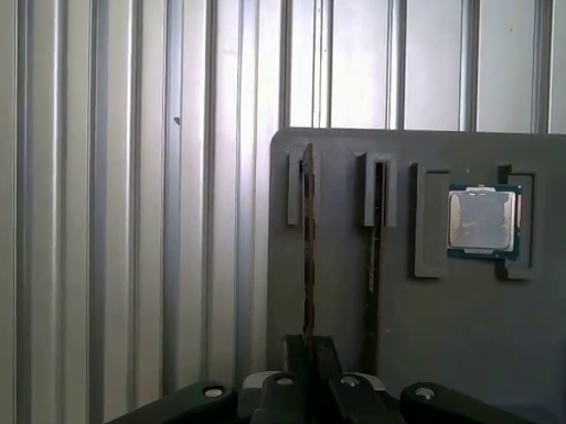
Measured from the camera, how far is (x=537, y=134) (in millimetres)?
228

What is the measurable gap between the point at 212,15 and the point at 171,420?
0.669 feet

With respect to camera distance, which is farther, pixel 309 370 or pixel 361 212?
pixel 361 212

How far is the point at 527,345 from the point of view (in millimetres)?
230

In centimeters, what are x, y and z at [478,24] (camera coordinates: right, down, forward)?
(10.4, -10.0, 23.3)

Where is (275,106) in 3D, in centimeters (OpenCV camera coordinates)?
(-0.4, -5.6, 23.1)

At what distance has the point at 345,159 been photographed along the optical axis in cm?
22.6

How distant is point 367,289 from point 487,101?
118 millimetres

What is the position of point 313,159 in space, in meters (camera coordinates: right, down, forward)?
(0.016, -0.027, 0.224)

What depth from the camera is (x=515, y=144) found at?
227mm

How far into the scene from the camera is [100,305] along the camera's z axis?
233mm

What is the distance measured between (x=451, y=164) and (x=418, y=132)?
2.4 cm

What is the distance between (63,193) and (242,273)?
105mm

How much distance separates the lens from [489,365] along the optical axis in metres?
0.230

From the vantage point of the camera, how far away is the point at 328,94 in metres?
0.232

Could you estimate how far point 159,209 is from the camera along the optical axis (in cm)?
23.1

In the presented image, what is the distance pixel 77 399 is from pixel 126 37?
196 mm

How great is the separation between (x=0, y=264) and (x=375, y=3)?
244 mm

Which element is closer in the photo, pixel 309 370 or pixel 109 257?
pixel 309 370

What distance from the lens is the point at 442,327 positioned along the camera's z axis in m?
0.230

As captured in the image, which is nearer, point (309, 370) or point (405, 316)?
point (309, 370)
